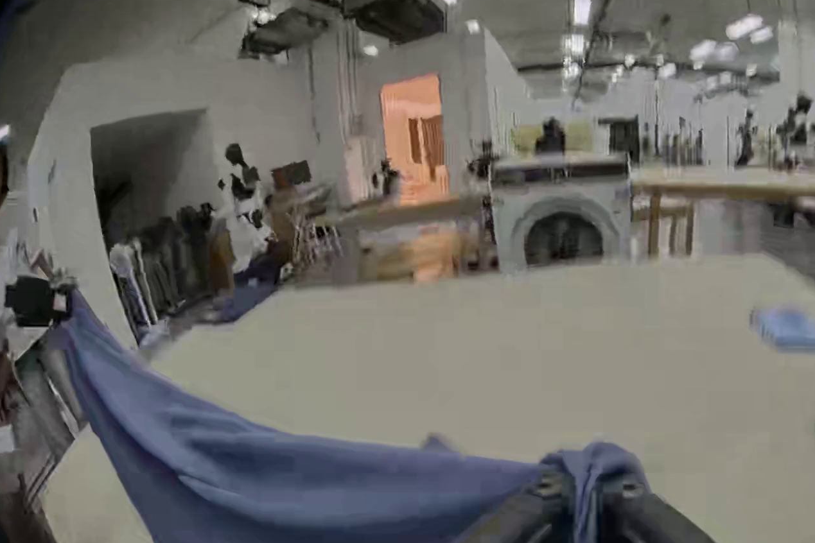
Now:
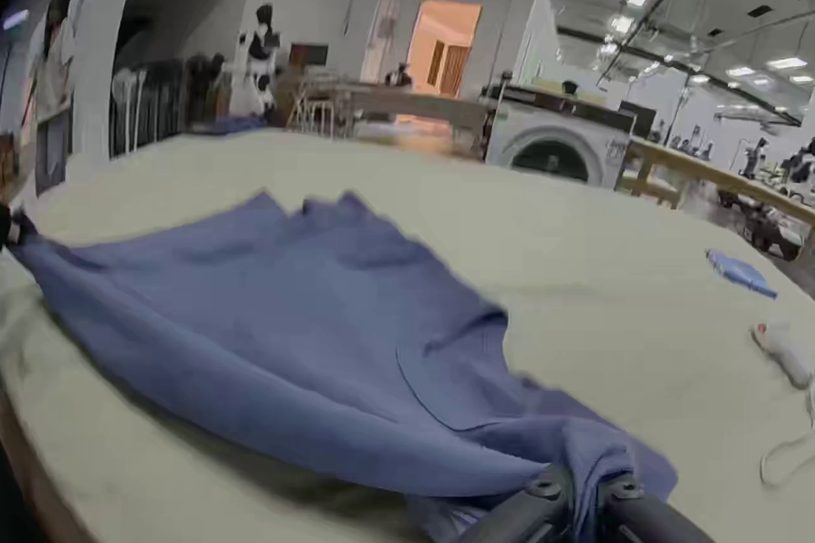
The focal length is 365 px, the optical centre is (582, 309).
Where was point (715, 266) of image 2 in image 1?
[763, 334]
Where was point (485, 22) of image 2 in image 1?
[446, 86]
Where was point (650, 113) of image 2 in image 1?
[633, 121]
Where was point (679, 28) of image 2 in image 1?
[630, 28]
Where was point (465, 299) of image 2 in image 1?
hidden
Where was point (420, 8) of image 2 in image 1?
[381, 95]
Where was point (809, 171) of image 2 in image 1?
[806, 131]
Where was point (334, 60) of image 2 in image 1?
[317, 172]
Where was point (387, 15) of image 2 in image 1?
[352, 113]
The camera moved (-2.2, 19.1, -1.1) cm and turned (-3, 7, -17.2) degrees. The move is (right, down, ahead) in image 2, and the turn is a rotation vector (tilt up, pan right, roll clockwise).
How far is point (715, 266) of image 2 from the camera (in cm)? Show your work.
Same point in image 1: (763, 334)
Lens distortion: too large to triangulate
Depth by eye ≈ 70.4 cm
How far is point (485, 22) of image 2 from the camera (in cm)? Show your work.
Same point in image 1: (446, 86)
Lens distortion: too large to triangulate
Depth by eye ≈ 473.4 cm
